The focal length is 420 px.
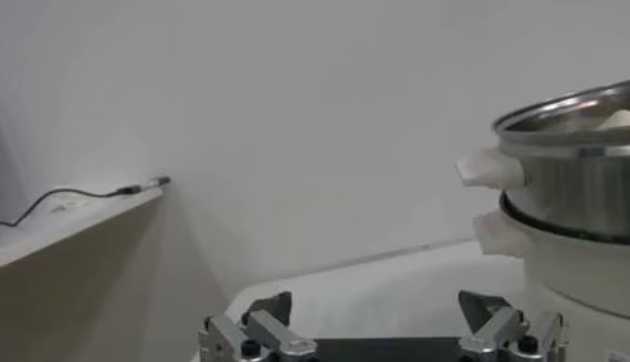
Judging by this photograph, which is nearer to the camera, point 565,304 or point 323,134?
point 565,304

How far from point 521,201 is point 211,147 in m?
0.532

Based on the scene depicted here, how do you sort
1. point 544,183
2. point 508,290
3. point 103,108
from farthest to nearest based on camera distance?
point 103,108 > point 508,290 > point 544,183

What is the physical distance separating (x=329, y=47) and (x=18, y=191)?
0.616 meters

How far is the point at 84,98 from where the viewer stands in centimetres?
73.9

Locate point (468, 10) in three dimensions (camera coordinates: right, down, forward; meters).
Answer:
(0.227, -0.252, 0.609)

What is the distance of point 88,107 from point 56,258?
0.972 feet

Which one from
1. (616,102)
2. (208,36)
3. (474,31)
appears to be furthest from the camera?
(208,36)

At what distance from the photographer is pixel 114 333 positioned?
83.6 centimetres

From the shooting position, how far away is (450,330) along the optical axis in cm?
45.0

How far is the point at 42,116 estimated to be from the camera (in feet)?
2.488

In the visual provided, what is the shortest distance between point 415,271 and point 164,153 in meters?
0.462

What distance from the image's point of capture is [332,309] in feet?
1.887

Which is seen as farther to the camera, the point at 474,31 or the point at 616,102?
the point at 474,31

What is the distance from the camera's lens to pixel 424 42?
0.629 metres

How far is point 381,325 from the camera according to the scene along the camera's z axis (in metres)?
0.501

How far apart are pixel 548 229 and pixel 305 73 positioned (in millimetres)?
475

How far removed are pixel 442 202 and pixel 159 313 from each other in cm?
56.7

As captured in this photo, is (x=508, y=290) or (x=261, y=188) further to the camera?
(x=261, y=188)

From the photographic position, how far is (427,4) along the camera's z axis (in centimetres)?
61.8

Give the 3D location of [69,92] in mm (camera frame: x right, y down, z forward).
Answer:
(-408, -147, 741)

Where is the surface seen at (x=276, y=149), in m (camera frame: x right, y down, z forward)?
(-0.062, -0.052, 0.704)

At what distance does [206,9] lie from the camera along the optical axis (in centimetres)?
67.4
